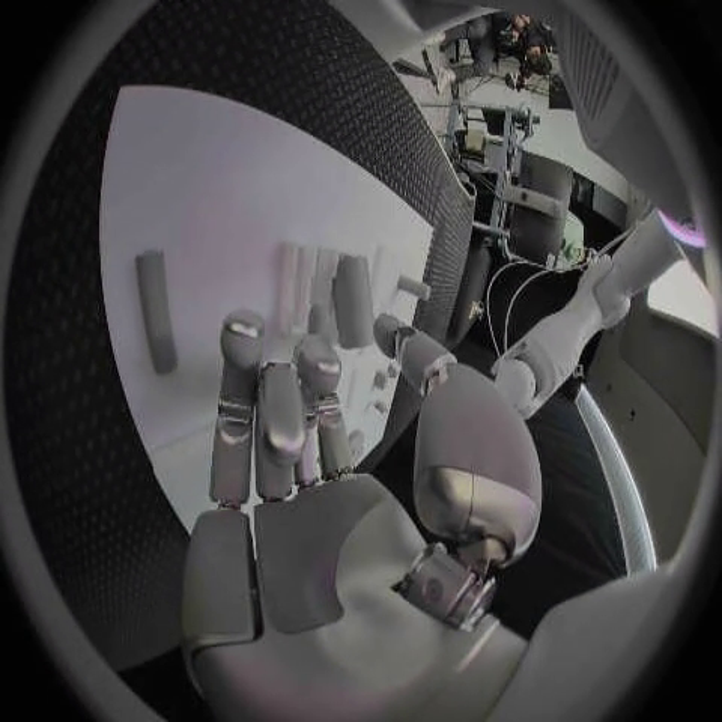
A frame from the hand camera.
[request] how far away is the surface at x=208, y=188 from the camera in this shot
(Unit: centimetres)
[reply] About 7.6 cm.
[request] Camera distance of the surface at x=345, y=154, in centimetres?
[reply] About 13.6 cm.
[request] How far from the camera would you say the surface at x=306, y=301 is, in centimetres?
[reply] About 15.7 cm.
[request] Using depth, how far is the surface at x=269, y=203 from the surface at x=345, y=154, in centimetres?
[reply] About 8.0 cm.
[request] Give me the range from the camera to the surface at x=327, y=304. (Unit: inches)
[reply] About 6.9 in.
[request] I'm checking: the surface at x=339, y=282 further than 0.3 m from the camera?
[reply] No.
